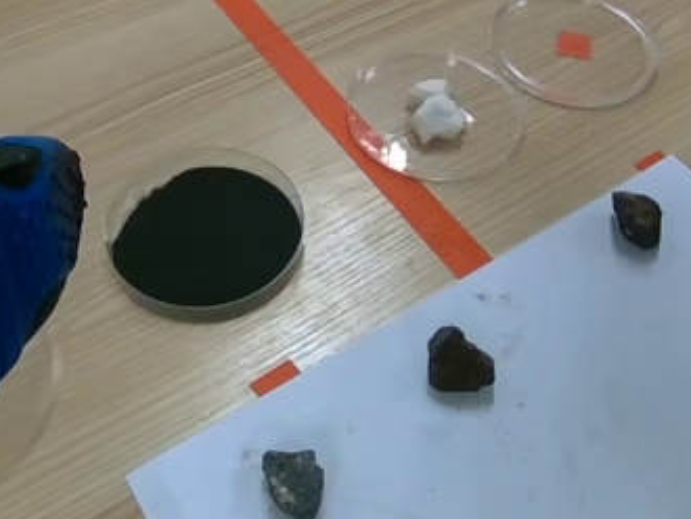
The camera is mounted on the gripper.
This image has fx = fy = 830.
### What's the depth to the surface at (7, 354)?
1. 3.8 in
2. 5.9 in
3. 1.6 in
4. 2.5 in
1. 3.8 in

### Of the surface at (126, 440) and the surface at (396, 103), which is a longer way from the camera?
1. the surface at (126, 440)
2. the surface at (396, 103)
2. the surface at (396, 103)

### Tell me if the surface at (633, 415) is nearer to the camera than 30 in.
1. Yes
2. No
1. Yes

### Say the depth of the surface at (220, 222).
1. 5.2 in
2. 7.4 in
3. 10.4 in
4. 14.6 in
4. 14.6 in

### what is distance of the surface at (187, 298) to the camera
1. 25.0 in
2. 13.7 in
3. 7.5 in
2. 13.7 in

